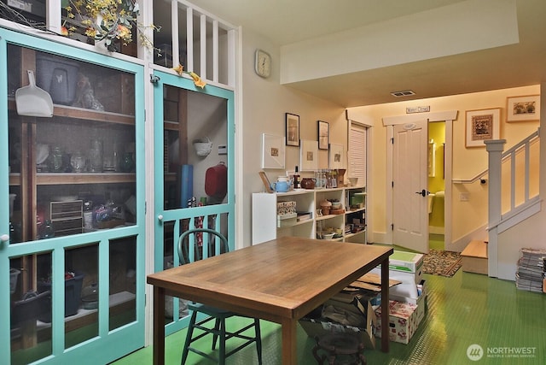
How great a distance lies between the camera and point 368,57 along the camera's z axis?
3445 millimetres

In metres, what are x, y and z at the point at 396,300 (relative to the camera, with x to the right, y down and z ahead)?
(1.04, 0.99, 2.96)

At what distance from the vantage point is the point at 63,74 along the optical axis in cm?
215

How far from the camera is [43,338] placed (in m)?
2.08

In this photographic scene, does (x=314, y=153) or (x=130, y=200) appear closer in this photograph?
(x=130, y=200)

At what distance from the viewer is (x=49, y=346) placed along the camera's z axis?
6.89 ft

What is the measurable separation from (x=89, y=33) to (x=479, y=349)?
337cm

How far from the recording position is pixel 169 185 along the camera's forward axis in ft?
9.12

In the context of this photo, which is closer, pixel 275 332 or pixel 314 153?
pixel 275 332

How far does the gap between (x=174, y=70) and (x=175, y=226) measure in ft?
4.03

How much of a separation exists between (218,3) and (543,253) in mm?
4123

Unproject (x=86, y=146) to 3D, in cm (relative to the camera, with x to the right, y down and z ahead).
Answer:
(-122, -23, 230)

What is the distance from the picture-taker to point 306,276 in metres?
1.69

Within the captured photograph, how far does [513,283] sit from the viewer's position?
398cm

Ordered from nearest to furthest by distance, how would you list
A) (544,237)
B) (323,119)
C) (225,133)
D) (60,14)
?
(60,14), (225,133), (544,237), (323,119)

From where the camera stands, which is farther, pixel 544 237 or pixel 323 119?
pixel 323 119

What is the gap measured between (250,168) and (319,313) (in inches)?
62.0

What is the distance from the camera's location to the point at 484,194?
5406 millimetres

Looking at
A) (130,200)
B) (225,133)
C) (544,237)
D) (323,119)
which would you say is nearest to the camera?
(130,200)

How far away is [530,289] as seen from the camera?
12.2 feet

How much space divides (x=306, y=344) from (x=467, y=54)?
2735 mm

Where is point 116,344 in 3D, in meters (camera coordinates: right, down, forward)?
(-1.08, 1.12, 2.43)

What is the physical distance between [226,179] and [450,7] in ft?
8.08
